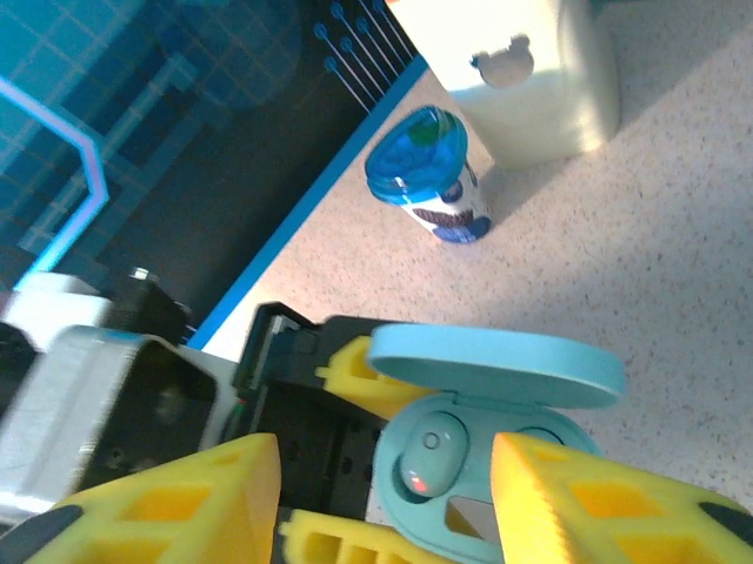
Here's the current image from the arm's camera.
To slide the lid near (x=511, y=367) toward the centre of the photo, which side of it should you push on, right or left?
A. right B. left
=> A
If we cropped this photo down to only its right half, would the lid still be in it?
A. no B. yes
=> B
